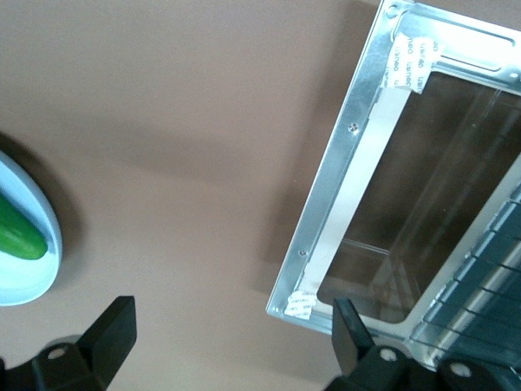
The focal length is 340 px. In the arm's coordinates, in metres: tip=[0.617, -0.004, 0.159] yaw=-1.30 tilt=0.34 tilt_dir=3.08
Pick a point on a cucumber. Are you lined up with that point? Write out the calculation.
Cucumber: at (6, 230)
Where the gripper would land: (271, 162)
Error right in the picture ≈ -0.261 m
Error up in the picture ≈ -0.064 m
Picture right, in the arm's axes = (cos(yaw), sin(yaw)) = (cos(-1.30), sin(-1.30)) = (0.267, -0.964)
Picture up, in the arm's axes = (-sin(yaw), cos(yaw)) = (0.964, 0.267)
Move = error right · picture right + error up · picture up = -0.261 · (0.267, -0.964) + (-0.064) · (0.964, 0.267) = (-0.131, 0.235) m
New position = tip + move = (0.617, -0.004) + (-0.131, 0.235) = (0.486, 0.231) m
Length of the move = √((-0.131)² + 0.235²) = 0.269 m
Lined up (within 0.02 m)? 0.269 ≥ 0.02, so no
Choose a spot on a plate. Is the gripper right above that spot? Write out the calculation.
Plate: at (11, 280)
Where the gripper would land: (271, 162)
Error right in the picture ≈ -0.308 m
Error up in the picture ≈ -0.152 m
Picture right, in the arm's axes = (cos(yaw), sin(yaw)) = (cos(-1.30), sin(-1.30)) = (0.267, -0.964)
Picture up, in the arm's axes = (-sin(yaw), cos(yaw)) = (0.964, 0.267)
Move = error right · picture right + error up · picture up = -0.308 · (0.267, -0.964) + (-0.152) · (0.964, 0.267) = (-0.229, 0.256) m
New position = tip + move = (0.617, -0.004) + (-0.229, 0.256) = (0.388, 0.252) m
Length of the move = √((-0.229)² + 0.256²) = 0.343 m
Lined up (within 0.02 m)? 0.343 ≥ 0.02, so no
